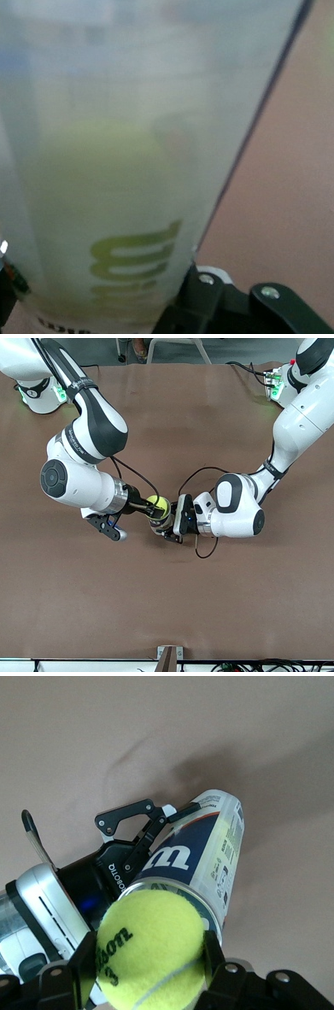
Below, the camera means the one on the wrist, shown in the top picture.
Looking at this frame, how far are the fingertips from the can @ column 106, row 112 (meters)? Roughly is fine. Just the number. 0.12
